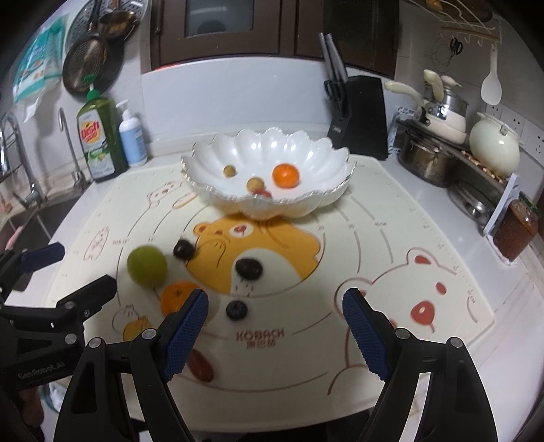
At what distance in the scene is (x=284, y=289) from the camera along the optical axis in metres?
0.219

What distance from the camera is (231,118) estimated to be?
0.488 m

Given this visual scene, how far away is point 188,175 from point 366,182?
34.6 cm

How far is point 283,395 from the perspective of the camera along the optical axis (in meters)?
0.137

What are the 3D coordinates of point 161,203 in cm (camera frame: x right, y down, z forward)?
(-19.9, -5.3, 32.8)

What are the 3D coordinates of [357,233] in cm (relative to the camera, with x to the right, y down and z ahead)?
(12.0, 0.0, 28.9)

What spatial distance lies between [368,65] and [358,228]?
1.909 feet

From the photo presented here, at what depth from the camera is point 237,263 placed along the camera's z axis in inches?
8.66

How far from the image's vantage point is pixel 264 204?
230 millimetres

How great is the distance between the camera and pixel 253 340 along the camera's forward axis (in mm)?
176

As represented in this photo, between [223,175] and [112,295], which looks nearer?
[112,295]

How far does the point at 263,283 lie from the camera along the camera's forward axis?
22.4 cm

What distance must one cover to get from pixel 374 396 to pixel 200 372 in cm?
15.4

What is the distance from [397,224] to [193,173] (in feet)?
1.140

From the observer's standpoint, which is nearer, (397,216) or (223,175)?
(397,216)

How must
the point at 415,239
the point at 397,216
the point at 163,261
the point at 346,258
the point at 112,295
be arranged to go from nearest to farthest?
1. the point at 112,295
2. the point at 163,261
3. the point at 346,258
4. the point at 415,239
5. the point at 397,216

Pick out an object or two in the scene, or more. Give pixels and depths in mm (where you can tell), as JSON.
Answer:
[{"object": "white scalloped bowl", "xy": [210, 160], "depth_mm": 375}, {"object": "red date", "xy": [201, 366], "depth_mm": 139}, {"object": "jar", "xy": [516, 231]}, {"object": "kettle", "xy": [496, 147]}, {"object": "green fruit", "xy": [147, 266], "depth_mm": 185}]

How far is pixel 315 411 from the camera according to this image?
0.410ft
